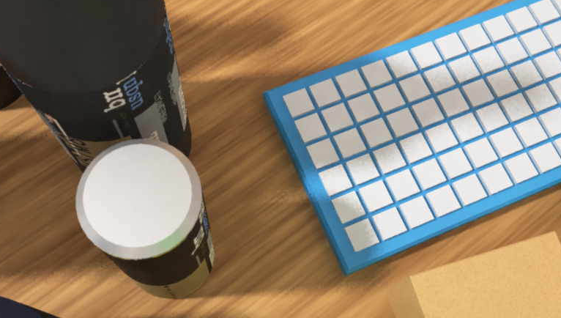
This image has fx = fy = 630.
(1) the depth at the can at (148, 216)?
(A) 419 mm
(B) 261 mm
(C) 673 mm
Solution: B
(2) Range to pixel (216, 288)?
(A) 829 mm
(B) 385 mm
(C) 262 mm
(D) 565 mm
Solution: B
(3) What's the camera's distance to pixel (121, 204)?
(A) 262 mm
(B) 148 mm
Solution: A
